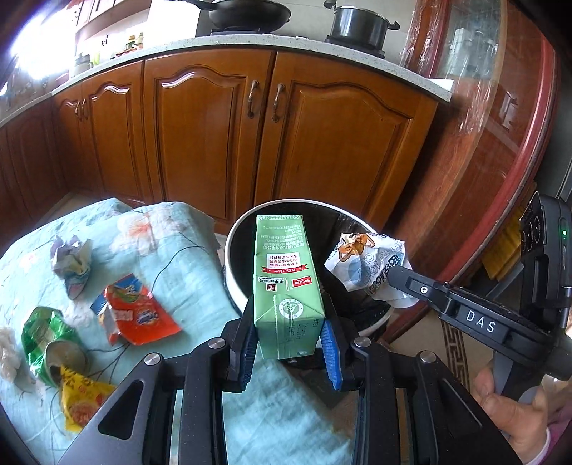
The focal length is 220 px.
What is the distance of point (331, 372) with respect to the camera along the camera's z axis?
7.8cm

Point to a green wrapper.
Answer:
[43,333]

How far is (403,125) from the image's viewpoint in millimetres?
503

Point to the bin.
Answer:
(231, 243)

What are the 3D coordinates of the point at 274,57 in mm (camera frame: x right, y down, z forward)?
(-35, -477, 426)

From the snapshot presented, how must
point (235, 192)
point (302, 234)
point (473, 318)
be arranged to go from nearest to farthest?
point (473, 318)
point (302, 234)
point (235, 192)

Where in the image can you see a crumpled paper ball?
(72, 260)

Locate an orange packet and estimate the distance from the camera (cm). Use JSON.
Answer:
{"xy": [139, 313], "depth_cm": 15.9}

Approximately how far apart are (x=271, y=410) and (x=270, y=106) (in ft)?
2.068

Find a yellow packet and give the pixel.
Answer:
[84, 401]

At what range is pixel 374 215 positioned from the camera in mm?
733

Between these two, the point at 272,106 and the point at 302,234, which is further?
the point at 272,106

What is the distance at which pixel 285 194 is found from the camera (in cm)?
71.9

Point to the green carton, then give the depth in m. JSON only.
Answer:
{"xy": [284, 283], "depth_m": 0.115}

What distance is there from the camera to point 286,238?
0.142 m

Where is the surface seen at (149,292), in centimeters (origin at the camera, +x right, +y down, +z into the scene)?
(-14.1, 4.9, 19.5)

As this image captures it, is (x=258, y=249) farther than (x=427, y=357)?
Yes

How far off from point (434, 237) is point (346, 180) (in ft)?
1.068

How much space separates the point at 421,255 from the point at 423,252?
0.046ft

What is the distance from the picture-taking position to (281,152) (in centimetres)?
62.2

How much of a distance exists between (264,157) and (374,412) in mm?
667

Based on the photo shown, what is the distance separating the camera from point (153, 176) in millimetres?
725

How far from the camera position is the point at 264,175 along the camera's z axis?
673mm
